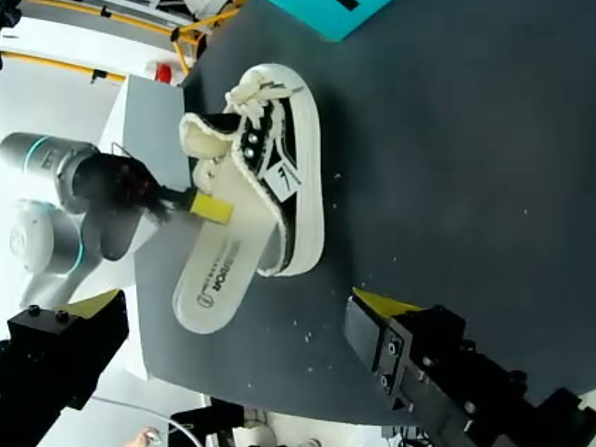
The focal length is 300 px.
<question>Please tell me the depth of the shoe at (266, 161) as seen from the camera.</question>
<answer>roughly 28.6 cm</answer>
<question>Looking at this photo, is the insole at (216, 266) farther from the camera than the point at (308, 294)?</question>
<answer>no</answer>
<question>Would you say the point at (405, 243) or the point at (217, 81) is farther from the camera?</question>
<answer>the point at (217, 81)</answer>
<question>what is distance of the point at (422, 14) to the camera</question>
<answer>roughly 22.9 cm</answer>
